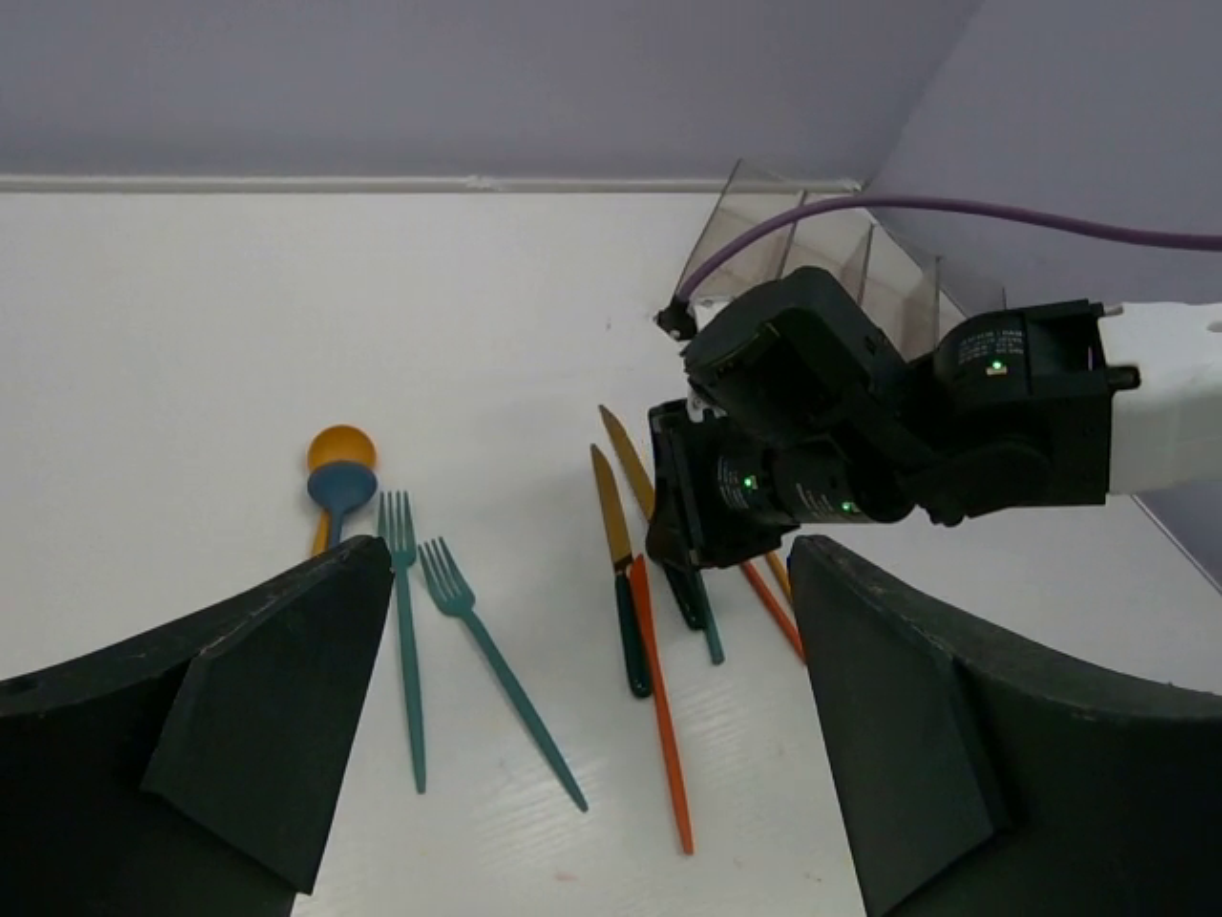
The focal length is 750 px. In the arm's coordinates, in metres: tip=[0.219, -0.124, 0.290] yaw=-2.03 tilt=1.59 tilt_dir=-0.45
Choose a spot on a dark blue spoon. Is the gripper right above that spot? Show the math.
Dark blue spoon: pixel (340, 488)
Where the gripper would land: (436, 871)
Gap right in the image ~ -0.090 m
Gap up in the image ~ 0.203 m
Image right, in the arm's axes = (cos(yaw), sin(yaw)) = (cos(-2.03), sin(-2.03)) = (-0.443, -0.896)
Image up, in the arm's axes = (-sin(yaw), cos(yaw)) = (0.896, -0.443)
Move = gap right * image right + gap up * image up = -0.090 * (-0.443, -0.896) + 0.203 * (0.896, -0.443) = (0.222, -0.009) m
Goal = tip + move = (0.219, -0.124) + (0.222, -0.009) = (0.441, -0.133) m
Distance to move = sqrt(0.222**2 + (-0.009)**2) = 0.222 m
Lined up (within 0.02 m)? 0.222 >= 0.02, so no
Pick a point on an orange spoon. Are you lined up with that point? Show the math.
Orange spoon: pixel (340, 444)
Where the gripper would land: (436, 871)
Gap right in the image ~ -0.098 m
Gap up in the image ~ 0.237 m
Image right, in the arm's axes = (cos(yaw), sin(yaw)) = (cos(-2.03), sin(-2.03)) = (-0.443, -0.896)
Image up, in the arm's axes = (-sin(yaw), cos(yaw)) = (0.896, -0.443)
Move = gap right * image right + gap up * image up = -0.098 * (-0.443, -0.896) + 0.237 * (0.896, -0.443) = (0.256, -0.017) m
Goal = tip + move = (0.219, -0.124) + (0.256, -0.017) = (0.475, -0.141) m
Distance to move = sqrt(0.256**2 + (-0.017)**2) = 0.257 m
Lined up (within 0.02 m)? 0.257 >= 0.02, so no
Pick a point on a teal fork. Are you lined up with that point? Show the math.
Teal fork: pixel (451, 593)
Where the gripper would land: (436, 871)
Gap right in the image ~ -0.014 m, ignoring height (the point only appears right of the landing spot because of the viewpoint)
Gap up in the image ~ 0.149 m
Image right, in the arm's axes = (cos(yaw), sin(yaw)) = (cos(-2.03), sin(-2.03)) = (-0.443, -0.896)
Image up, in the arm's axes = (-sin(yaw), cos(yaw)) = (0.896, -0.443)
Move = gap right * image right + gap up * image up = -0.014 * (-0.443, -0.896) + 0.149 * (0.896, -0.443) = (0.140, -0.053) m
Goal = tip + move = (0.219, -0.124) + (0.140, -0.053) = (0.359, -0.177) m
Distance to move = sqrt(0.140**2 + (-0.053)**2) = 0.150 m
Lined up (within 0.02 m)? 0.150 >= 0.02, so no
